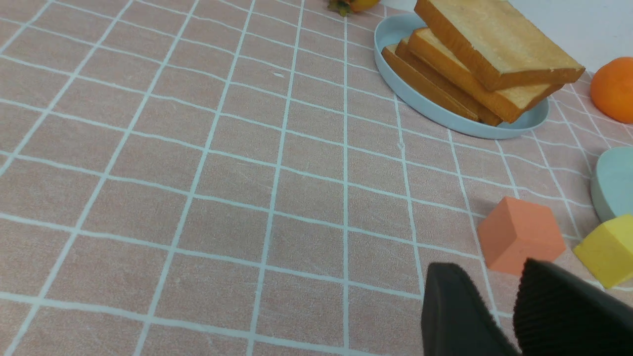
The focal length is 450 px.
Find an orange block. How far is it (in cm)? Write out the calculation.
Pixel: (519, 237)
Edge pixels: (481, 249), (554, 218)
Apparent size = √((554 − 481)² + (249 − 218)²) = 79 px
True size ≈ 5.1 cm
Depth = focal length × true size ÷ apparent size = 450 × 5.1 ÷ 79 = 29.1 cm
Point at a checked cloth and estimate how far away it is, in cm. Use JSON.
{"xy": [223, 198], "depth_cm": 29.1}
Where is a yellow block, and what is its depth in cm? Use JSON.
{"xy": [606, 249], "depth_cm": 31.7}
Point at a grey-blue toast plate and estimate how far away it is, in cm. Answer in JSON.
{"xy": [420, 102], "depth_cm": 40.8}
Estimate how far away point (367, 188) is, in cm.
34.2
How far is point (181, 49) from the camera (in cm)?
39.0
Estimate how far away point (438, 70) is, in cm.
40.1
